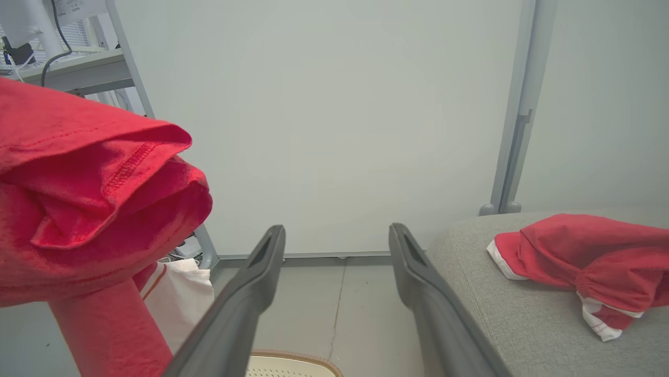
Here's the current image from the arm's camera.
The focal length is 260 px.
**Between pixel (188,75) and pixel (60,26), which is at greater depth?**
pixel (60,26)

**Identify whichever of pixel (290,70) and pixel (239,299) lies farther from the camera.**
pixel (290,70)

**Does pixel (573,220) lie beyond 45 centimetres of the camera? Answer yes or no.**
no

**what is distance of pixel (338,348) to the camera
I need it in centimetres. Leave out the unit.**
66.9

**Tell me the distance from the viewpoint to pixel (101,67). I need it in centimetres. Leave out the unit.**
76.4

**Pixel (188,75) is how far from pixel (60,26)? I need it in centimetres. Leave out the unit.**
65.9

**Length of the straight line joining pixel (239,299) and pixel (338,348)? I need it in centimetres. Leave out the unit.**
68.5

